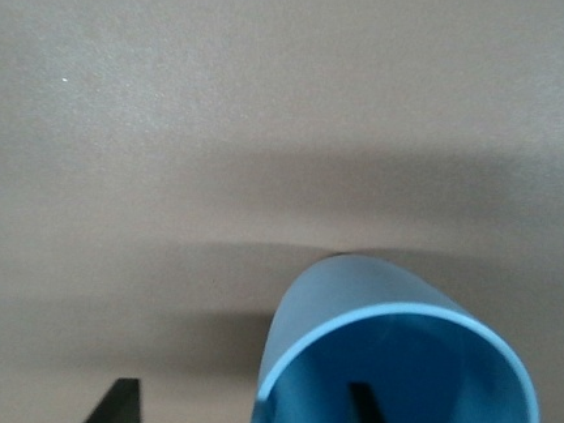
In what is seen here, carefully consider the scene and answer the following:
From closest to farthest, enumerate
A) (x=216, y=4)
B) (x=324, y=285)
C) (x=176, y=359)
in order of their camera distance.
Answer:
1. (x=324, y=285)
2. (x=216, y=4)
3. (x=176, y=359)

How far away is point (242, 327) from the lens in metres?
0.241

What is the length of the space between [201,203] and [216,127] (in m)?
0.035

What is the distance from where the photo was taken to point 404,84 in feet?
0.736

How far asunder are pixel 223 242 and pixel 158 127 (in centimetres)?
5.9

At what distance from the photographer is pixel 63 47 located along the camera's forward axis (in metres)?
0.219

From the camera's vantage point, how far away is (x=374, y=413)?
0.134 metres

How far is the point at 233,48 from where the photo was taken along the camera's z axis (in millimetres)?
220

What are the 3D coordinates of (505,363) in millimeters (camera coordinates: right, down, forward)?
(64, 43, 143)

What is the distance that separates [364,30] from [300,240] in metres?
0.096

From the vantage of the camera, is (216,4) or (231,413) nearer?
(216,4)

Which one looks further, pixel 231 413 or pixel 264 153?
pixel 231 413

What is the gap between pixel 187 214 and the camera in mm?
231

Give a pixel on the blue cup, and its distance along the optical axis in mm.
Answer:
(375,329), 240 mm

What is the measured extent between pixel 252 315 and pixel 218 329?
0.018 m

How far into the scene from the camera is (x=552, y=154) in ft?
0.757

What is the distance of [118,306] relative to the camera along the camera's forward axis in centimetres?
23.8

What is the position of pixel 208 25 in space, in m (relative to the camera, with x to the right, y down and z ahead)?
(-0.032, -0.079, 0.219)
